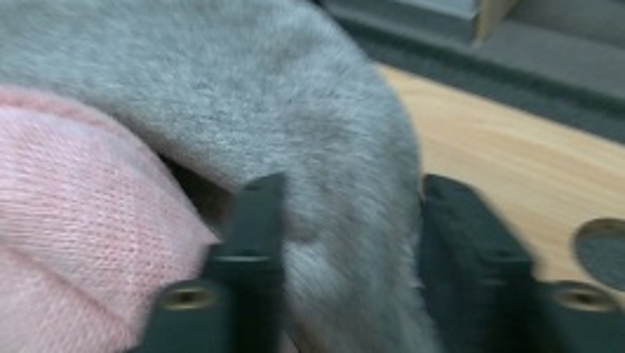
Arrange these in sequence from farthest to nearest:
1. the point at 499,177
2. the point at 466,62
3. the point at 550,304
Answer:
the point at 466,62 > the point at 499,177 > the point at 550,304

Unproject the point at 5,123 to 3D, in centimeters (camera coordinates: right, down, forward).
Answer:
(-5.8, -1.0, 9.6)

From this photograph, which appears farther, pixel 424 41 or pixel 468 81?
pixel 424 41

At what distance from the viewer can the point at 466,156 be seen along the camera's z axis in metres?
0.343

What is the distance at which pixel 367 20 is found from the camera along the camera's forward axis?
159.9cm

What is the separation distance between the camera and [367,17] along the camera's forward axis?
159.8 cm

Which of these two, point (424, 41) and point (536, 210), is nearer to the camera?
point (536, 210)

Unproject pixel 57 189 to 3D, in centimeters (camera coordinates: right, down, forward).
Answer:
(-4.1, 0.2, 8.1)

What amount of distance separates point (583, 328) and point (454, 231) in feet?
0.085

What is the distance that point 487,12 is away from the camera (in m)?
1.391

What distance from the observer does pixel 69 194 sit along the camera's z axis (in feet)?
0.264

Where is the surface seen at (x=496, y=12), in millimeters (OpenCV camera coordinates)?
(520, -460, 1443)

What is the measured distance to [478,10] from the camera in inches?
54.13

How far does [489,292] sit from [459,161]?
0.917ft

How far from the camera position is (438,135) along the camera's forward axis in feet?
1.181

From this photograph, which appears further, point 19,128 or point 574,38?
point 574,38

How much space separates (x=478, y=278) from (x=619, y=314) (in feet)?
0.059

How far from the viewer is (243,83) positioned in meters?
0.129

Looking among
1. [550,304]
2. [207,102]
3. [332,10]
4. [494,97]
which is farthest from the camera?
[332,10]

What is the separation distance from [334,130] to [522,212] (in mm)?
225

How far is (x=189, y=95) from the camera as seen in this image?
0.118 meters

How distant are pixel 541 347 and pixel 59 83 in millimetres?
120

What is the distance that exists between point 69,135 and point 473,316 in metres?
0.082
